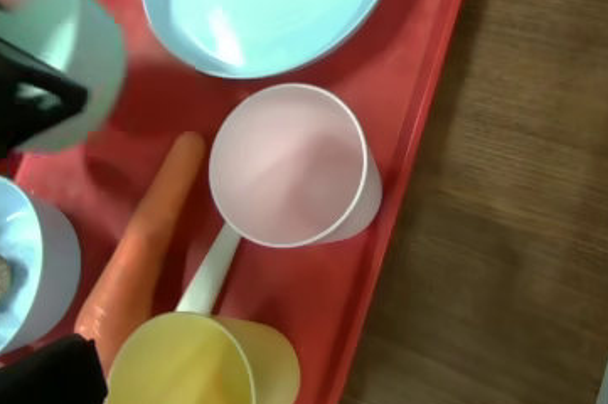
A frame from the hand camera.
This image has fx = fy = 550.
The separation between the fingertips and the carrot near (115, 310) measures 0.27 m.
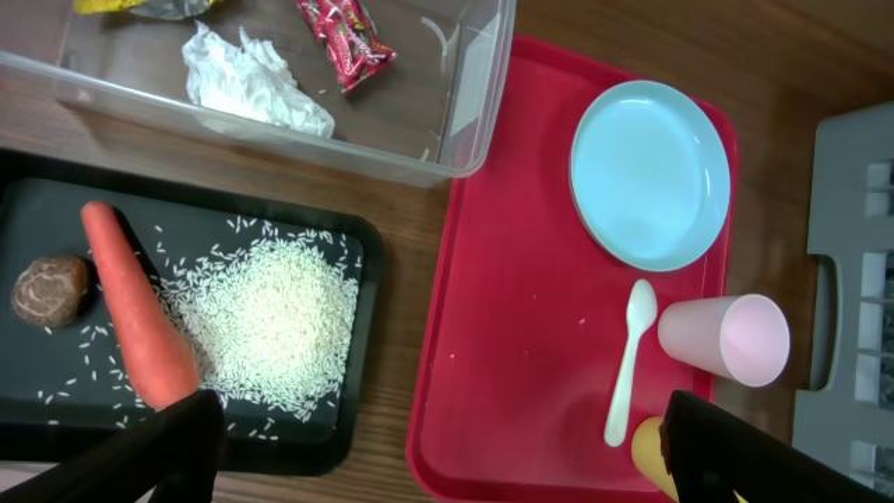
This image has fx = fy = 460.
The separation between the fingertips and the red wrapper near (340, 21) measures 0.34 m.
